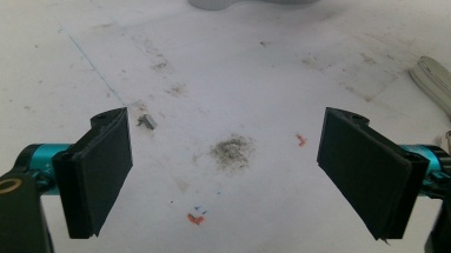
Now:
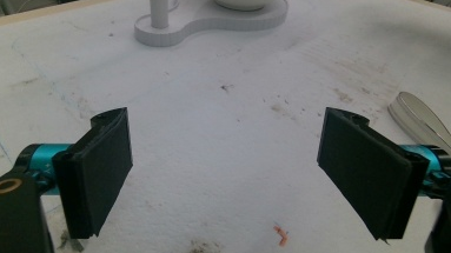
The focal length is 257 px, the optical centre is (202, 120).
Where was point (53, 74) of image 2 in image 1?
[124, 22]
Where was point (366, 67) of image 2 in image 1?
[395, 40]
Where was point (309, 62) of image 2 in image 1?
[340, 32]
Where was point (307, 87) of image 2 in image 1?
[336, 50]
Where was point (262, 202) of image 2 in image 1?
[287, 120]
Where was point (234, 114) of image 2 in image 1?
[270, 62]
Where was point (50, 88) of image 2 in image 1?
[122, 31]
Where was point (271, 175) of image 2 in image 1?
[297, 104]
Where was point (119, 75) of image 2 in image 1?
[176, 27]
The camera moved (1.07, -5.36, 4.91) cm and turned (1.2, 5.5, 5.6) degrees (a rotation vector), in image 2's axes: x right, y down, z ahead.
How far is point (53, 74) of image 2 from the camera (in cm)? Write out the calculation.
In image 1: (124, 22)
Lens distortion: small
Without the rotation = (124, 22) rotated by (-1.2, -5.5, -5.6) degrees = (88, 34)
Disparity in y = 34 − 74 = -40 px
Pixels from centre = 34 − 120 = -86 px
Depth = (focal length × move down − pixels from centre × move ahead) ÷ disparity = (257 × (-5.36) − (-86) × 4.91) ÷ (-40) = (-1377.52 − (-422.26)) ÷ (-40) = -955.26 ÷ (-40) = 23.9 cm
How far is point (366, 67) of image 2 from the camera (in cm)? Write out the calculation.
In image 1: (395, 40)
Lens distortion: small
Without the rotation = (395, 40) rotated by (-1.2, -5.5, -5.6) degrees = (350, 35)
Disparity in y = 35 − 67 = -32 px
Pixels from centre = 35 − 120 = -85 px
Depth = (focal length × move down − pixels from centre × move ahead) ÷ disparity = (257 × (-5.36) − (-85) × 4.91) ÷ (-32) = (-1377.52 − (-417.35)) ÷ (-32) = -960.17 ÷ (-32) = 30.0 cm
